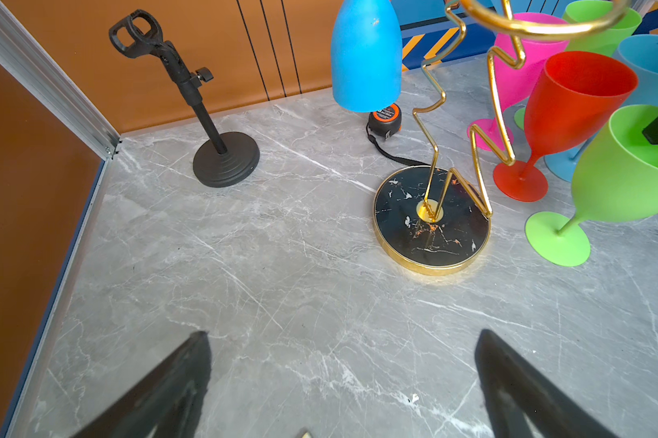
After a vertical flip (top swapped with bottom), which half of the image would the part of the black clamp stand at (228, 155) be in, right or left? -> Left
Would packing the tape measure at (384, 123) away shrink the tally of items left of the gripper in the camera's view? -> No
For a narrow frame that holds only half the photo, right or left, which half should go in so the part of the black clamp stand at (228, 155) is included? -> Left
